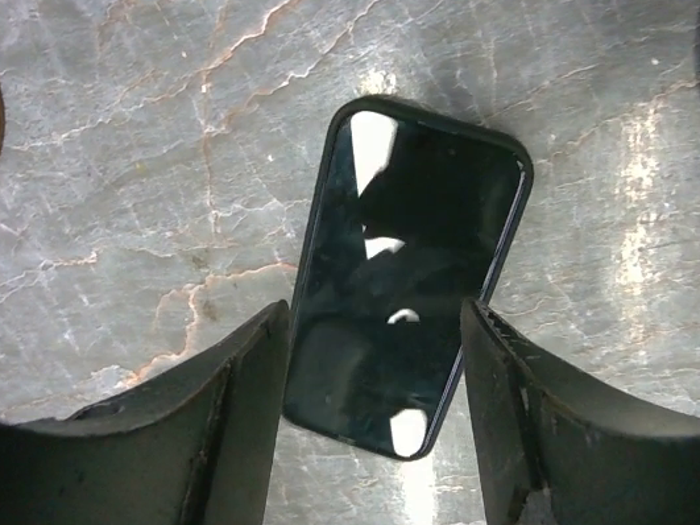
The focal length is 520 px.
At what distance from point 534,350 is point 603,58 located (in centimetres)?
11.7

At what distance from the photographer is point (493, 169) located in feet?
0.585

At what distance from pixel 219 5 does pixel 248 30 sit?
14 millimetres

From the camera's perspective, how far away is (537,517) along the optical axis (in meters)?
0.077

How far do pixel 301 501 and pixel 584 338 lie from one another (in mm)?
170

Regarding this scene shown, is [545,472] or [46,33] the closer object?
[545,472]

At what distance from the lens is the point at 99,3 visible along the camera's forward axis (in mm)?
202

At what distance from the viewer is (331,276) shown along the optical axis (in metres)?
0.209

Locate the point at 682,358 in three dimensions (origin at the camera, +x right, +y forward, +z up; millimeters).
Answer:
(132, 197, -38)

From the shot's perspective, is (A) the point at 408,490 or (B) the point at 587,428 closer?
(B) the point at 587,428

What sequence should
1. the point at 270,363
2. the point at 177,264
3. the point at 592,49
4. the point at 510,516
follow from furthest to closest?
1. the point at 177,264
2. the point at 592,49
3. the point at 270,363
4. the point at 510,516

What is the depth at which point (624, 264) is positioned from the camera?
18.9 centimetres

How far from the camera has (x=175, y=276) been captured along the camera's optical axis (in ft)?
0.792

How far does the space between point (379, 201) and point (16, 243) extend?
0.185 m

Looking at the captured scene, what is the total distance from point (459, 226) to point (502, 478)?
0.349 feet

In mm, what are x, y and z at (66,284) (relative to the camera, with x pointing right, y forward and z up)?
(-138, 260, -11)

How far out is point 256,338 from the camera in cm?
11.4

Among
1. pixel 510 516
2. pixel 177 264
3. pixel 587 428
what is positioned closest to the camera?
pixel 587 428

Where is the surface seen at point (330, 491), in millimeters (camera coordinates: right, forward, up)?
(-10, 269, -118)

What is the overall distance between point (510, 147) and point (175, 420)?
145 mm

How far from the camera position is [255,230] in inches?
8.76

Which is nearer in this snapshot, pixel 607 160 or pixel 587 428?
pixel 587 428

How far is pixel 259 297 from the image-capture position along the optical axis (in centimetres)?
23.5
